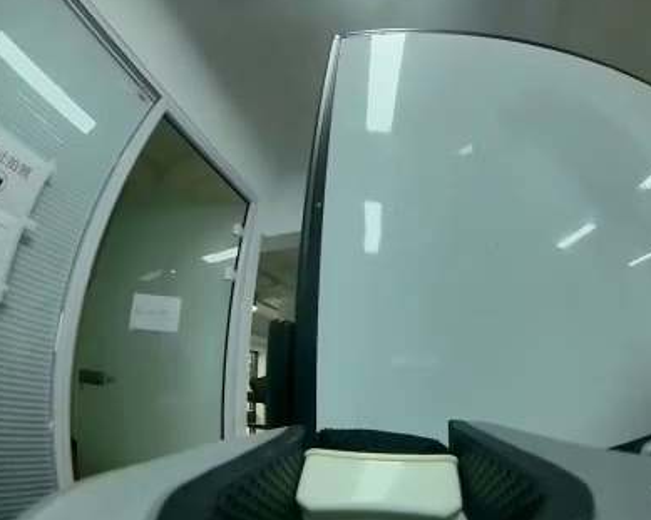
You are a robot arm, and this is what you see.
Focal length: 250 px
(1) Where along the depth axis is the point at (394, 213), counting from the camera (inches)? Answer in a sentence.
Solution: It's 9.2 in away.
(2) Work out how far the point at (578, 435) is from the camera's viewpoint. (in inches) Tell me briefly.
Solution: 4.3 in from the camera.
(3) What distance separates the point at (196, 164) from the camera (inches)? Answer in a sentence.
Solution: The depth is 58.3 in.
(4) Tell me which of the point at (484, 91) and the point at (549, 236) is more distant from the lens. Answer in a sentence.
Solution: The point at (484, 91) is the farther one.
(5) how far away is the point at (181, 412) from the camera in this shot
(in inches) Answer in a sentence.
Solution: The point at (181, 412) sits about 46.3 in away.
(6) dist the point at (196, 164) to the point at (181, 412) (inches)? Tell me briefly.
Solution: About 55.8 in apart.
(7) Report the point-to-point distance between the point at (484, 91) and the point at (578, 435). (in inches) Answer in a sentence.
Solution: My estimate is 16.7 in.
